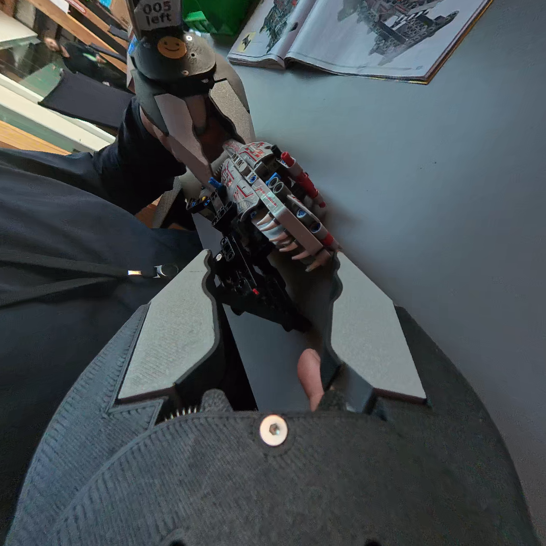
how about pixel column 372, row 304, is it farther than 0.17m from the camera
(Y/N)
N

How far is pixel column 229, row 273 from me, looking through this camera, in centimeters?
14.6cm

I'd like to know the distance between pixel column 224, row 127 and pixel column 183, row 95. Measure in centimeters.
4.6cm

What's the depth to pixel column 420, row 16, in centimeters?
16.7cm

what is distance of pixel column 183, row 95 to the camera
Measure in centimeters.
22.4cm

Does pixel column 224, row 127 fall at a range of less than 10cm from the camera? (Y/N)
N

